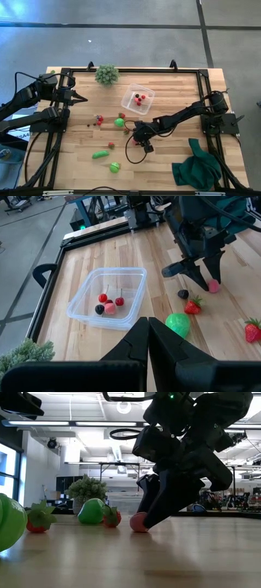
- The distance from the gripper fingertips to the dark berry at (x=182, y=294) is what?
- Right now, the dark berry at (x=182, y=294) is 339 mm from the gripper tips.
